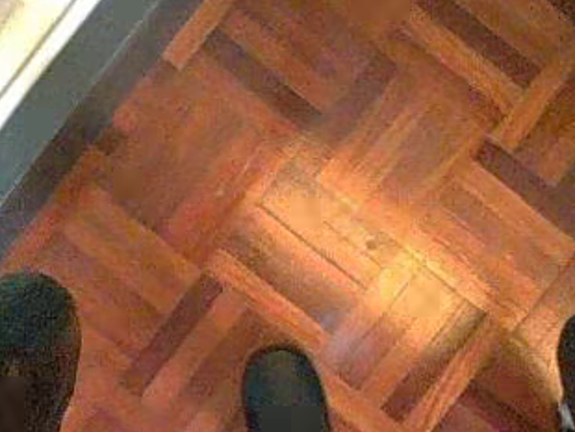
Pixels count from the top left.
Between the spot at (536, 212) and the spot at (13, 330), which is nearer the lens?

spot at (13, 330)

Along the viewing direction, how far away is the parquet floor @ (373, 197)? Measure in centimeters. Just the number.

66

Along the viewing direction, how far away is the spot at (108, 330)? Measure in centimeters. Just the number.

63

